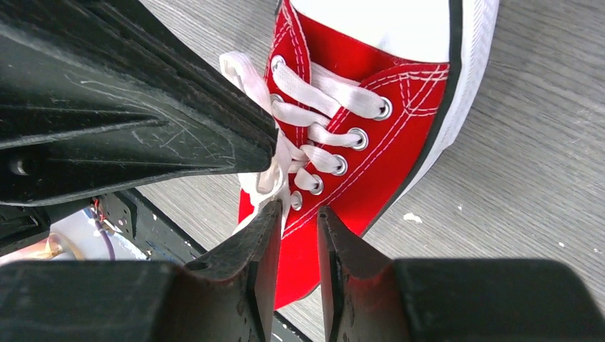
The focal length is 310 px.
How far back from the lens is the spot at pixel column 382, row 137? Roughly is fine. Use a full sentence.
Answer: The spot at pixel column 382, row 137 lies at roughly 5 in from the camera.
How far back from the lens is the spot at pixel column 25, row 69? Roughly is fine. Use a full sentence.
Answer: The spot at pixel column 25, row 69 lies at roughly 3 in from the camera.
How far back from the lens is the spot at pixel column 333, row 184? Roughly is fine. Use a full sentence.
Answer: The spot at pixel column 333, row 184 lies at roughly 6 in from the camera.
